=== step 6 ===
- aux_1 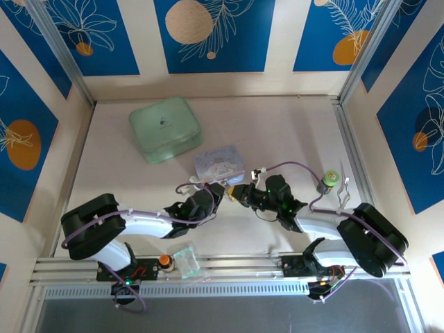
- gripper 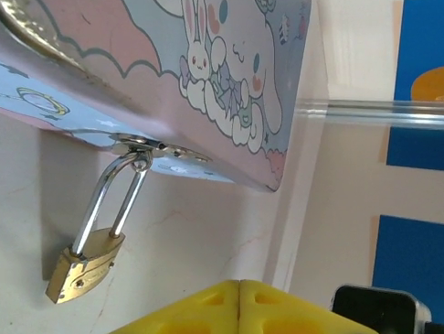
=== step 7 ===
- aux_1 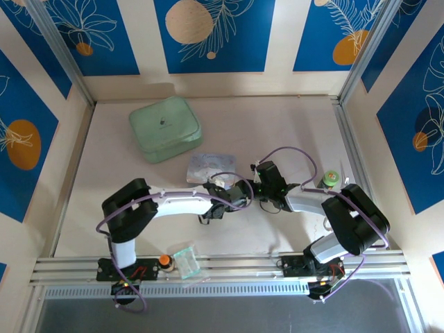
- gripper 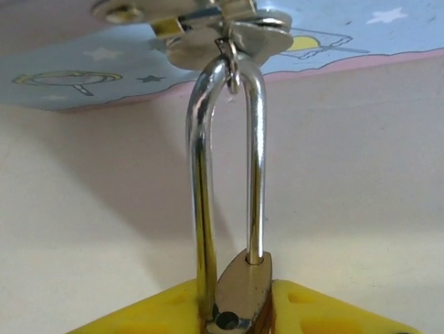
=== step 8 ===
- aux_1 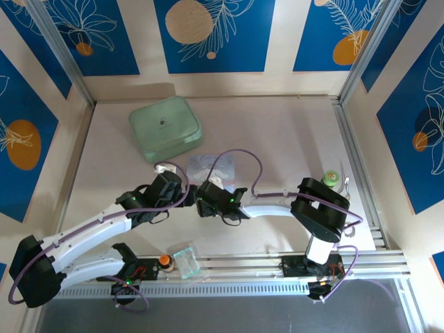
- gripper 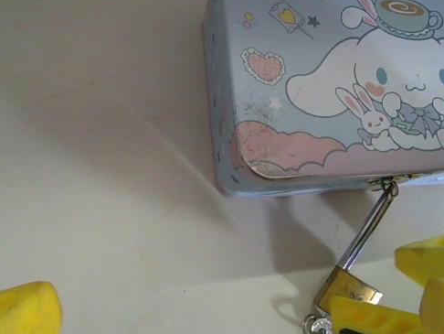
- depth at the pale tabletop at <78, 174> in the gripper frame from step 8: 20 centimetres
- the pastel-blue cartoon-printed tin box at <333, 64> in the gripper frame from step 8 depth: 16 centimetres
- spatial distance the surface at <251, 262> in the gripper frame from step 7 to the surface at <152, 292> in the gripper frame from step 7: 4 centimetres
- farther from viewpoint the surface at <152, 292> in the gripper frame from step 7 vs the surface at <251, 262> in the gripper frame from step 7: the surface at <152, 292> in the gripper frame from step 7
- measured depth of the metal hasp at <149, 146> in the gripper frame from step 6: 13 centimetres
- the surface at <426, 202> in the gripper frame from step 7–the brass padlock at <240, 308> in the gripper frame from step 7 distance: 6 centimetres
